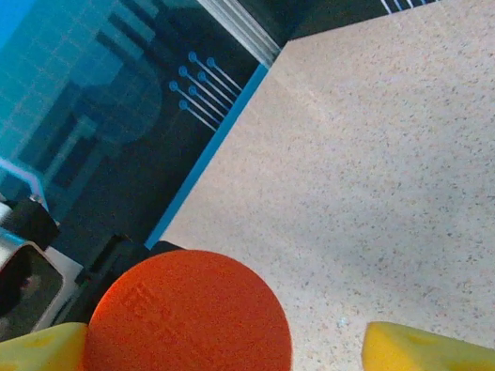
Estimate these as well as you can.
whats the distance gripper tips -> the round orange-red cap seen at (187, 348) The fingertips are 11 millimetres from the round orange-red cap seen at (187, 348).
